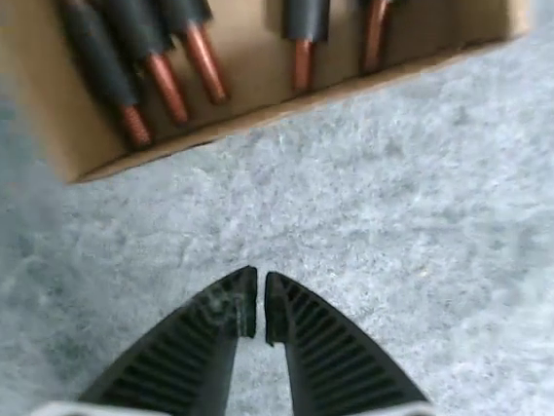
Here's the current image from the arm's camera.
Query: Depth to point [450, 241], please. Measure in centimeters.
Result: 19.5 centimeters.
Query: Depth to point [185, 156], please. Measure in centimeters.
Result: 19.2 centimeters.
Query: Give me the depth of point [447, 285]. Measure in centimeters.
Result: 20.3 centimeters.
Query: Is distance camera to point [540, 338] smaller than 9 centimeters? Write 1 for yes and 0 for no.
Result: 0
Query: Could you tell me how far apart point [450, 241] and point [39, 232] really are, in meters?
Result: 0.189 meters.
